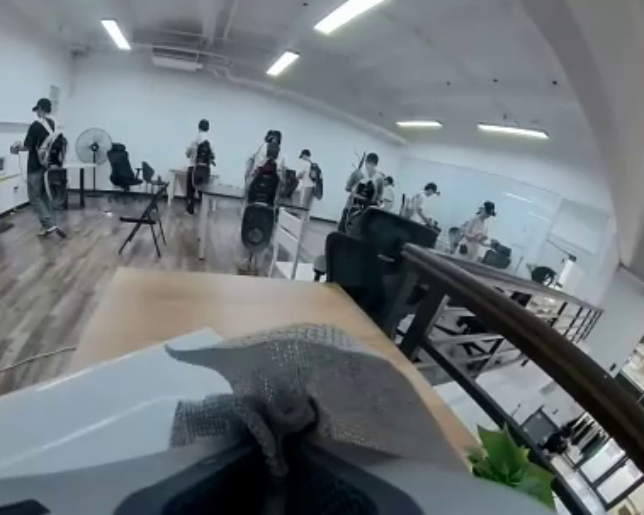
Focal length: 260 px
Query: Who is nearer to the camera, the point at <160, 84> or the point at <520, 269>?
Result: The point at <520, 269>.
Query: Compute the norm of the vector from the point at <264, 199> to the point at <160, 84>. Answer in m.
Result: 4.1 metres.
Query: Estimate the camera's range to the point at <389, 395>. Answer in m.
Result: 0.1 metres.
